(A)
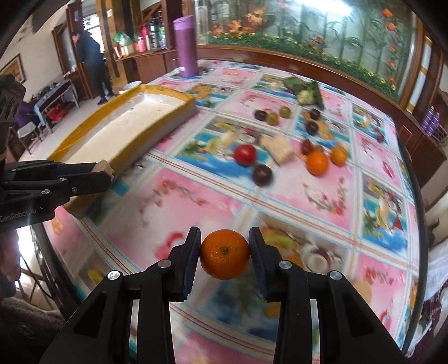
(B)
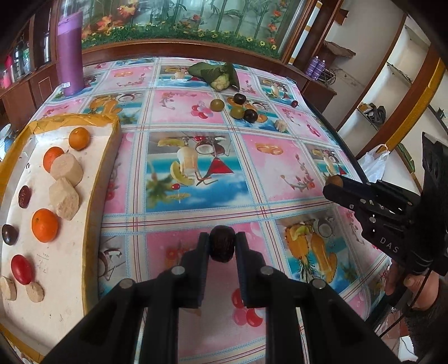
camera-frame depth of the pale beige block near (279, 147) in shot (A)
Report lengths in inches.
about 8.6 inches

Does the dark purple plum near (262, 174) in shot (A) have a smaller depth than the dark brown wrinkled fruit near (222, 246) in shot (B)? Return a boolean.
false

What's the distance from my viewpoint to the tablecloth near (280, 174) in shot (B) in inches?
about 9.7 inches

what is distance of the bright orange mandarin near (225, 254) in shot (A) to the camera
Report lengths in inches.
about 3.9 inches

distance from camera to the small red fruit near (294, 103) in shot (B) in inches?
about 16.1 inches

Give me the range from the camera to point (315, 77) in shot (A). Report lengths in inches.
about 35.1 inches

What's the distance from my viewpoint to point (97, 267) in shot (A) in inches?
about 5.7 inches

